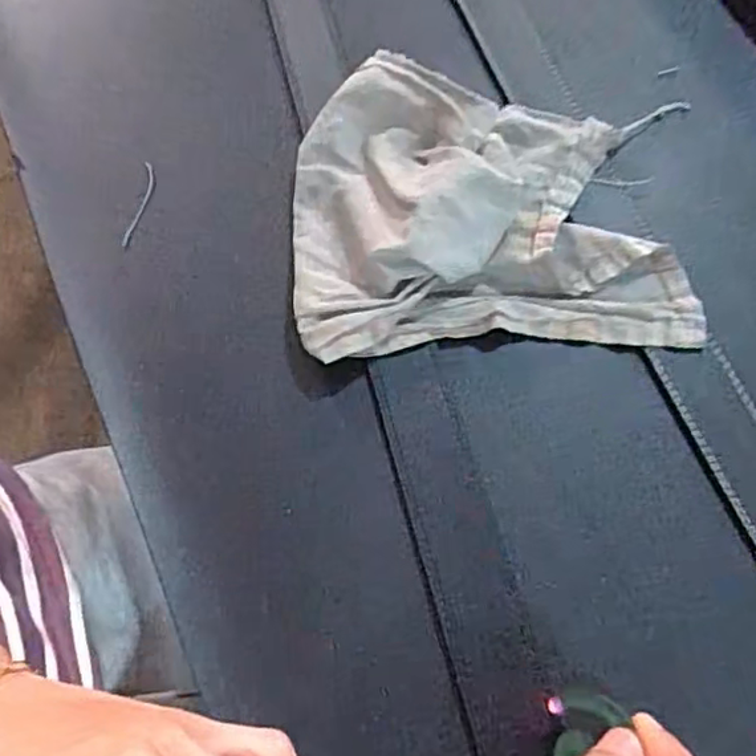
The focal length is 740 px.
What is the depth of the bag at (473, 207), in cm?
35.1
